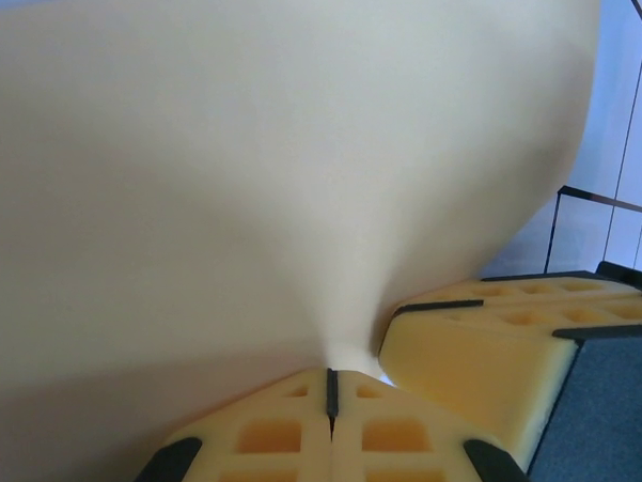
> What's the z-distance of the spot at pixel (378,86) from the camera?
~9.2 cm.
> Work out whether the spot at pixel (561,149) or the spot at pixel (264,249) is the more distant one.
The spot at pixel (561,149).
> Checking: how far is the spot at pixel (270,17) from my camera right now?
~7.1 cm.
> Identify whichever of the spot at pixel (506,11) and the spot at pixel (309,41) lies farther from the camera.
The spot at pixel (506,11).
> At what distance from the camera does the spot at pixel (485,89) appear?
~12.3 cm.
